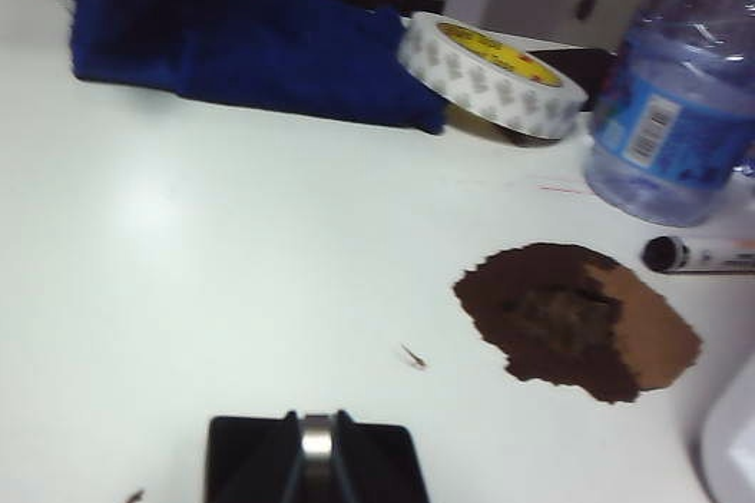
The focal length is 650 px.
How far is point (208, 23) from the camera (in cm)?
39.5
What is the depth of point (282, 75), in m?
0.354
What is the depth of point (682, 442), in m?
0.208
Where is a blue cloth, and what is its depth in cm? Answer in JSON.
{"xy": [245, 46], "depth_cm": 37.3}
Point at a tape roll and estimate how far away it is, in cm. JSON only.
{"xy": [492, 73], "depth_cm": 35.2}
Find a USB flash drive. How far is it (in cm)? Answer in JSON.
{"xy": [317, 436], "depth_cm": 9.1}
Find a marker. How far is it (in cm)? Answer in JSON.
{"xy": [698, 255], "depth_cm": 29.0}
